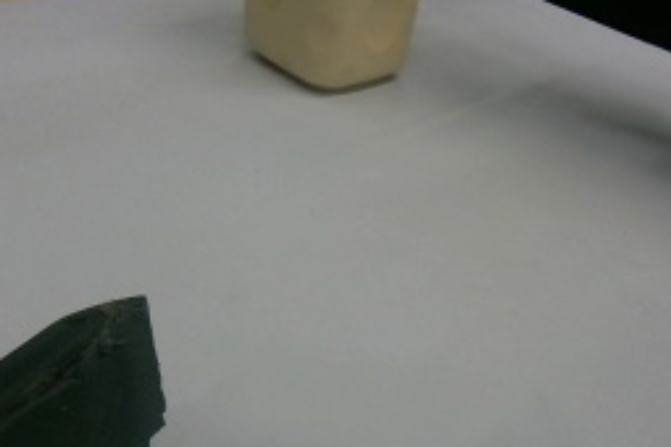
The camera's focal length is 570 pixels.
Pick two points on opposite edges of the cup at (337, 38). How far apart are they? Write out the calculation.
Actual size ≈ 9.9 cm
Opposite edges: (246, 38), (411, 38)
Size in the image = 411 - 246 = 165 px
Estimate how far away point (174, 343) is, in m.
0.18
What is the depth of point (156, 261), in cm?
20.7
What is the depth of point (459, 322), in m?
0.22
